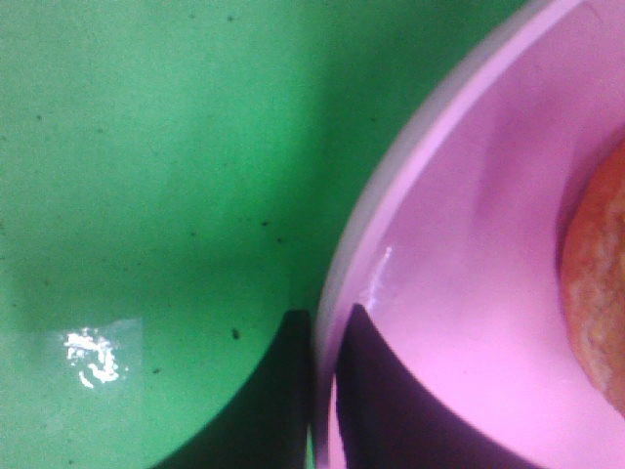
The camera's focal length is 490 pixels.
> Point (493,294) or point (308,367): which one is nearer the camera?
point (308,367)
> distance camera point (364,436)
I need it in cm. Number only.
6.8
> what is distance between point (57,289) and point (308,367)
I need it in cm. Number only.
6.4
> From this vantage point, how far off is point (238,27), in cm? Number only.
10.0
